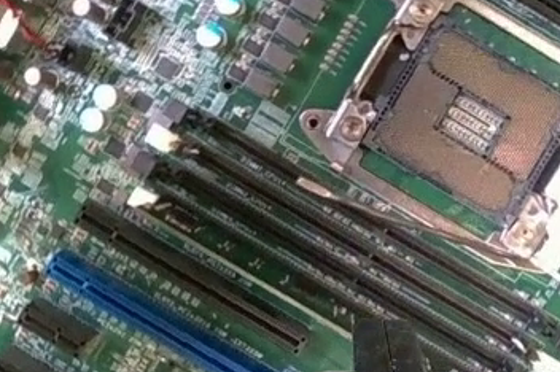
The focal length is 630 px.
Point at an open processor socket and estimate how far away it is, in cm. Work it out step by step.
Position in the image: (465, 107)
Edge pixels: (417, 217), (530, 29)
Apparent size = √((530 - 417)² + (217 - 29)²) = 219 px
Actual size ≈ 7.5 cm
Depth = focal length × actual size / apparent size = 630 × 7.5 / 219 = 21.6 cm
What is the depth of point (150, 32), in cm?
21.7
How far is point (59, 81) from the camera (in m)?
0.22
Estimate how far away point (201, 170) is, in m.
0.22
